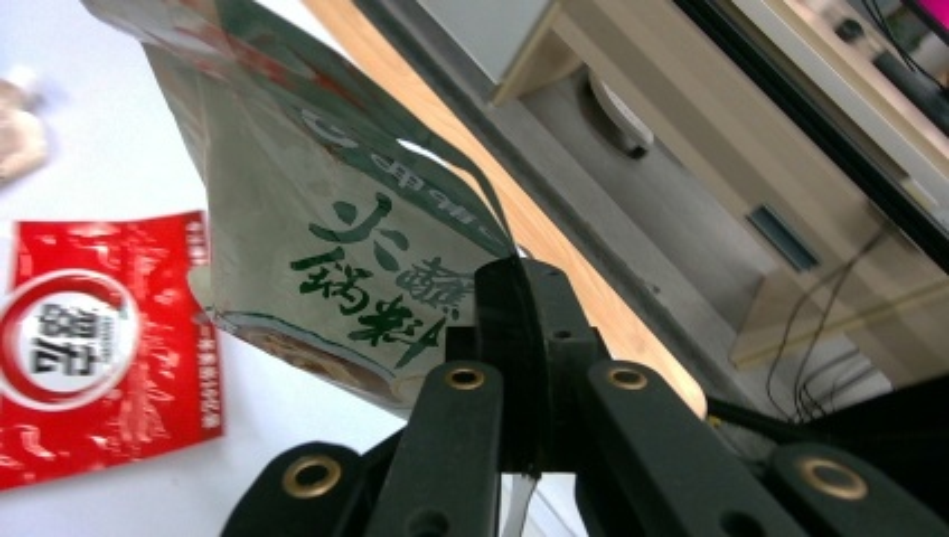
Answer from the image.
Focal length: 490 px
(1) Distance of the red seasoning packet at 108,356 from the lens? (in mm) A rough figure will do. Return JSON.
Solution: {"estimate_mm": 274}
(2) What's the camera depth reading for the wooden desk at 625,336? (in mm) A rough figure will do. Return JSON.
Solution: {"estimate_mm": 510}
